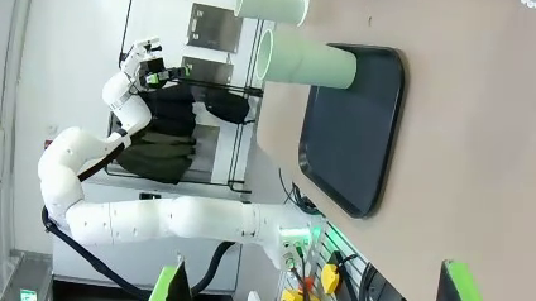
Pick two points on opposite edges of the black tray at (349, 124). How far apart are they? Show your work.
Real size ≈ 26.5 cm
Edges: (334, 200), (366, 46)
Size in the image = √((366 - 334)² + (200 - 46)²) = 157 px
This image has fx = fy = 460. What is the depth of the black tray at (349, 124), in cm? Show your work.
Depth = focal length × real size / size in the image = 460 × 26.5 / 157 = 77.6 cm
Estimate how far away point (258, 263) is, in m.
4.095
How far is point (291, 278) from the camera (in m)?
1.273
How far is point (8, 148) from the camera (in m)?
4.019
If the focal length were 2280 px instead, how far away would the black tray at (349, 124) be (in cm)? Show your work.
Depth = focal length × real size / size in the image = 2280 × 26.5 / 157 = 384.8 cm
